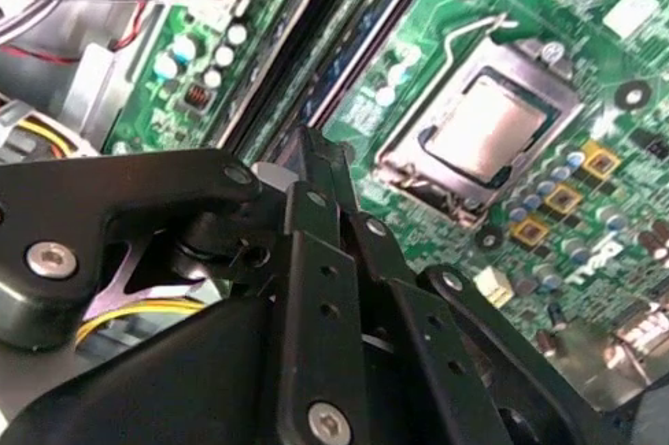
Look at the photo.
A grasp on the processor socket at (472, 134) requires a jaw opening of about 0.07 m.
